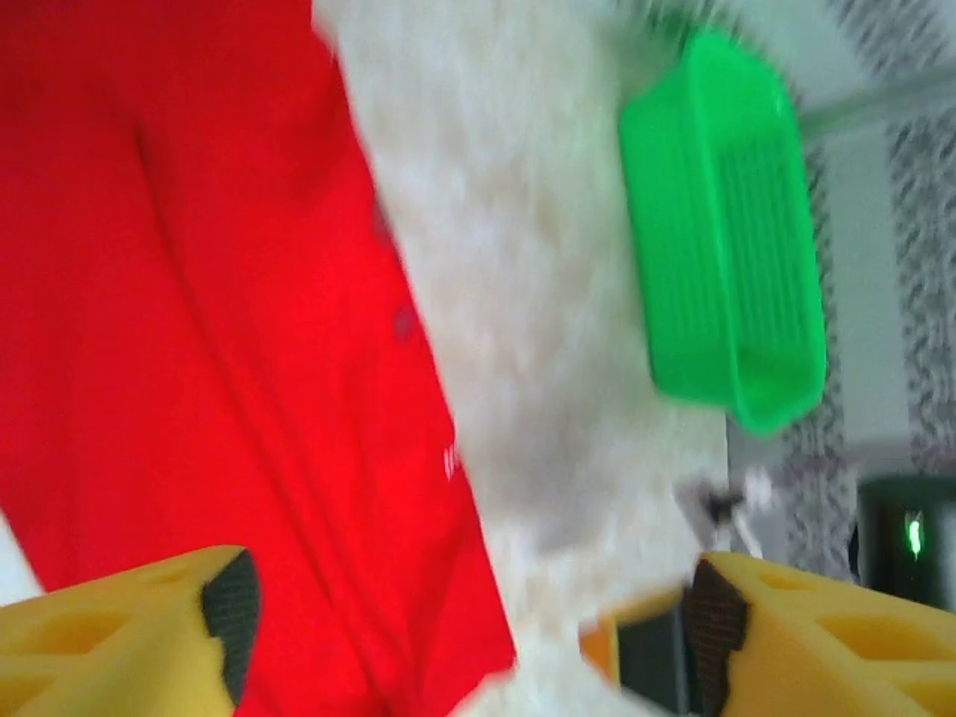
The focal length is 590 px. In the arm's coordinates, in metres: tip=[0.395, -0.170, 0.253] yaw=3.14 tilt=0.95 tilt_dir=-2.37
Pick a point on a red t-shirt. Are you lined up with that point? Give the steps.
Red t-shirt: at (224, 299)
Spot straight below the gripper: (105, 496)
Gap right in the image ≈ 0.043 m
Gap up in the image ≈ 0.093 m
Image right, in the arm's axes = (cos(yaw), sin(yaw)) = (cos(3.14), sin(3.14)) = (-1.000, 0.002)
Image up, in the arm's axes = (-sin(yaw), cos(yaw)) = (-0.002, -1.000)
Move = gap right × image right + gap up × image up = 0.043 × (-1.000, 0.002) + 0.093 × (-0.002, -1.000) = (-0.043, -0.093) m
Goal = tip + move = (0.395, -0.170) + (-0.043, -0.093) = (0.352, -0.263) m
Distance to move = √((-0.043)² + (-0.093)²) = 0.102 m
Lined up (within 0.02 m)? 0.102 ≥ 0.02, so no
